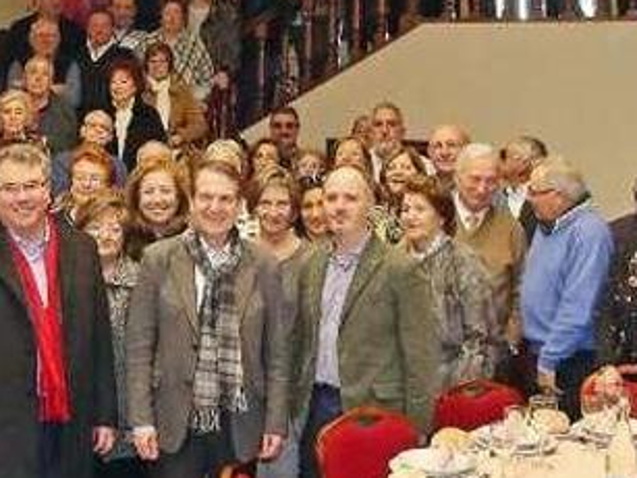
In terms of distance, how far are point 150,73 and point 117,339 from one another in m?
3.99

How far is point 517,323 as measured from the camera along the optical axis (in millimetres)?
5718

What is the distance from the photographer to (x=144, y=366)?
453 cm

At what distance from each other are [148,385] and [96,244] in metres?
0.49

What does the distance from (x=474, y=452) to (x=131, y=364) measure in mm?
1225

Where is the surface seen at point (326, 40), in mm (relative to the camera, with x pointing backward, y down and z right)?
(-9711, -1355, 54)

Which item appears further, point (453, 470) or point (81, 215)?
point (81, 215)

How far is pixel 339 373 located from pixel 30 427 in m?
1.06

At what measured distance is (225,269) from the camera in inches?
180

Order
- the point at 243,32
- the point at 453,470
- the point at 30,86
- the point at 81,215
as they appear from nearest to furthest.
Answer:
the point at 453,470, the point at 81,215, the point at 30,86, the point at 243,32

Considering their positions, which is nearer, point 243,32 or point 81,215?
point 81,215

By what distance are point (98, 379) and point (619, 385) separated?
1.60 meters

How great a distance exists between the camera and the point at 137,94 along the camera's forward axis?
7839mm

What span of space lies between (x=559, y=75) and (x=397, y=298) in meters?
4.61

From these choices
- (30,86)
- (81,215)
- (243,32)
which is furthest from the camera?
(243,32)

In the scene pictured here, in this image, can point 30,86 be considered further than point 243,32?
No

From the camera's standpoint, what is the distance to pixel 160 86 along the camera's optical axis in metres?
8.47

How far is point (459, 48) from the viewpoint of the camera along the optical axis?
30.1 feet

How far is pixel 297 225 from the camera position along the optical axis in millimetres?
5669

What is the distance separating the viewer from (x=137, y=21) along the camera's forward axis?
9.88 m

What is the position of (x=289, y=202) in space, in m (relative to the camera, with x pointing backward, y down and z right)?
(-4.89, -0.13, -0.10)

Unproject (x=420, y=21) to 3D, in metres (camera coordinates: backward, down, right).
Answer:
(-9.30, -1.42, 0.66)

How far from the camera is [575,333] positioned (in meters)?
5.31
